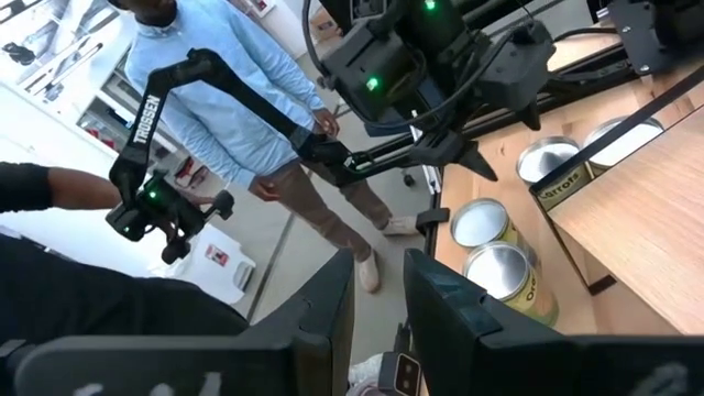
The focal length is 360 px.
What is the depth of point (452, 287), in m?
0.077
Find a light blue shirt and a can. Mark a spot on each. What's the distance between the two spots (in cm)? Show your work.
Light blue shirt: at (228, 138), depth ~ 107.8 cm
Can: at (499, 270), depth ~ 35.5 cm
Offset in the image plane ~ 58.0 cm
Depth offset = 107.8 - 35.5 = 72.3 cm
Distance = sqrt(offset in the image plane**2 + depth offset**2) = sqrt(58.0**2 + 72.3**2) = 92.7 cm
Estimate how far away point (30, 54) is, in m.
3.519
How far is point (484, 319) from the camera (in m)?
0.063
